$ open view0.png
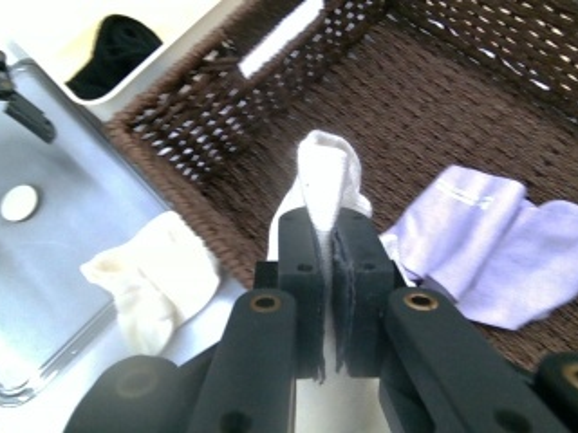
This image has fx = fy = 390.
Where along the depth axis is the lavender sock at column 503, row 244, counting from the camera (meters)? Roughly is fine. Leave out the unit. 0.25
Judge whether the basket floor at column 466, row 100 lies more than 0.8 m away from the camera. no
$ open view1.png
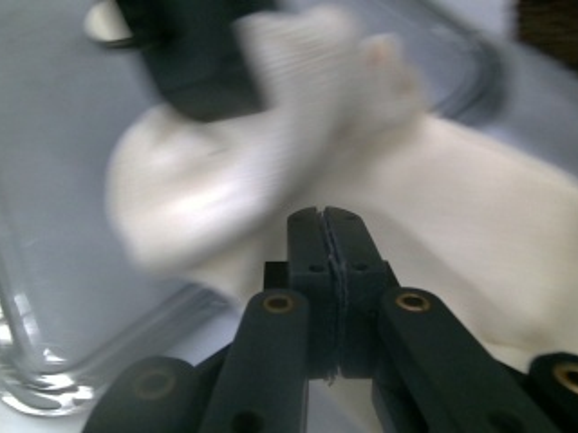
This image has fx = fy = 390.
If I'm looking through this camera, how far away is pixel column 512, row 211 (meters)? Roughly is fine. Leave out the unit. 0.10
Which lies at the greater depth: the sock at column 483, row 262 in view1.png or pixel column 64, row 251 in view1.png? pixel column 64, row 251 in view1.png
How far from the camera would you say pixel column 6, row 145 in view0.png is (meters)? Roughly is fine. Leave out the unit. 0.38
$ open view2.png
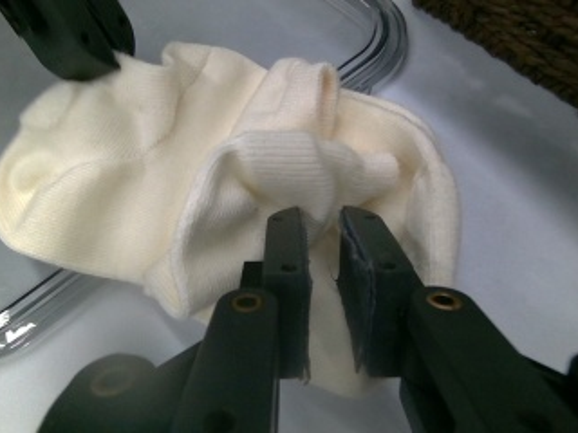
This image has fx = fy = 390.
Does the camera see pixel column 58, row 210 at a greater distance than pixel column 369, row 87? no
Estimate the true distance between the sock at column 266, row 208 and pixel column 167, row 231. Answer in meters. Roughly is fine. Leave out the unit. 0.03
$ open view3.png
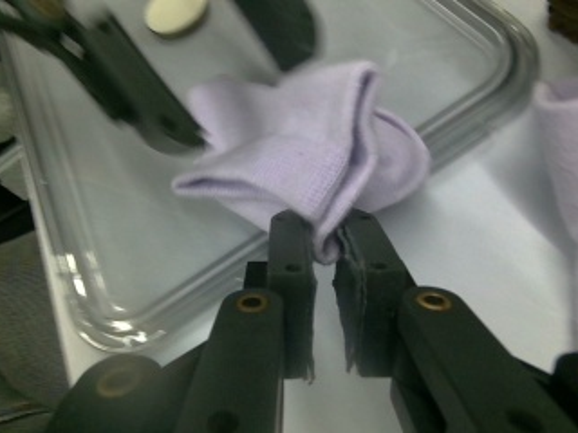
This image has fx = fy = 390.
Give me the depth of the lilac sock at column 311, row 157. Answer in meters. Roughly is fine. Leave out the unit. 0.10
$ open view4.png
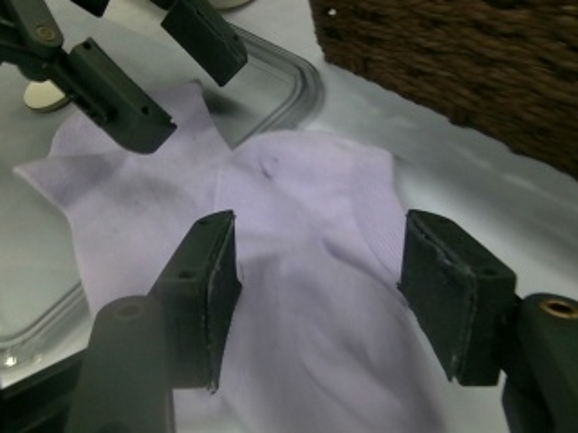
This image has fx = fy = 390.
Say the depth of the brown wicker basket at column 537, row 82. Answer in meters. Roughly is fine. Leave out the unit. 0.13
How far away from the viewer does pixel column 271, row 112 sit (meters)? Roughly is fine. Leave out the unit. 0.20
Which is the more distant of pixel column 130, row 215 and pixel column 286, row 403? pixel column 130, row 215
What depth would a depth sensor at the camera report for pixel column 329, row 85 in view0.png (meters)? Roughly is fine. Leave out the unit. 0.34
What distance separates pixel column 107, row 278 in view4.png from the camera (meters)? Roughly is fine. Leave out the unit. 0.16
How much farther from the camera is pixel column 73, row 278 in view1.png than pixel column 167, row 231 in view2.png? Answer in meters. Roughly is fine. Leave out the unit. 0.03
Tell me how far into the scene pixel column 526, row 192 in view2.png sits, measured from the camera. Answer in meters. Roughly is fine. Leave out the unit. 0.12
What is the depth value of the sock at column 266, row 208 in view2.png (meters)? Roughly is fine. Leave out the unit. 0.09
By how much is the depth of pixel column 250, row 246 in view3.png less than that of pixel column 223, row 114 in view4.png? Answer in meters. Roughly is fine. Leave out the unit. 0.06
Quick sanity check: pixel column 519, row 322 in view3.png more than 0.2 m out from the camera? no
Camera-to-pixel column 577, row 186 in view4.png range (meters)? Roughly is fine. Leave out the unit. 0.15
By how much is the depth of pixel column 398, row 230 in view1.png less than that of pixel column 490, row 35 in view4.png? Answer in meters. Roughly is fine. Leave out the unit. 0.03
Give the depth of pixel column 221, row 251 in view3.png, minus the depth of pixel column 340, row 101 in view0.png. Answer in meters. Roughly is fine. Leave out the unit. -0.19
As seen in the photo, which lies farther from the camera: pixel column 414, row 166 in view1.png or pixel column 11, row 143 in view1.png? pixel column 11, row 143 in view1.png
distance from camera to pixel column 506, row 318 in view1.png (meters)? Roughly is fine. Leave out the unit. 0.09
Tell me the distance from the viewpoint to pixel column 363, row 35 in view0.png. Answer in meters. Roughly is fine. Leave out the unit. 0.35
